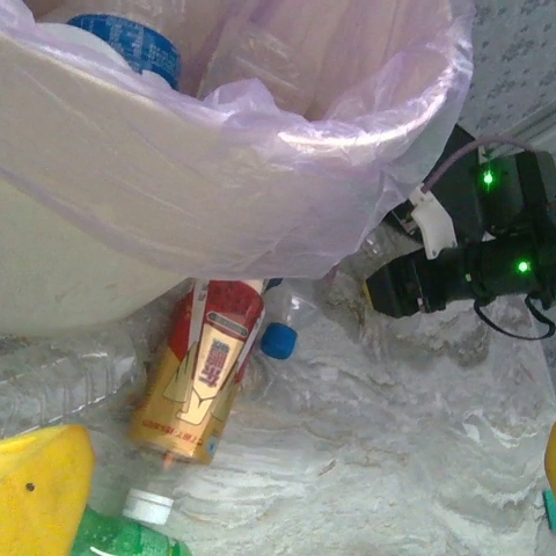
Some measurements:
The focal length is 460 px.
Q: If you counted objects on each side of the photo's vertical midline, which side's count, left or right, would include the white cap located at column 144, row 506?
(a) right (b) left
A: (b) left
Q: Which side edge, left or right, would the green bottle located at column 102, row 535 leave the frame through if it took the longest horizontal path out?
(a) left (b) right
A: (b) right
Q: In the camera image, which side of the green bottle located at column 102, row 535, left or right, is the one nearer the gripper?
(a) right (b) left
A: (a) right
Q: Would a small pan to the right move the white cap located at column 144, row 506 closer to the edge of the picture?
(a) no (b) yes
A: (b) yes
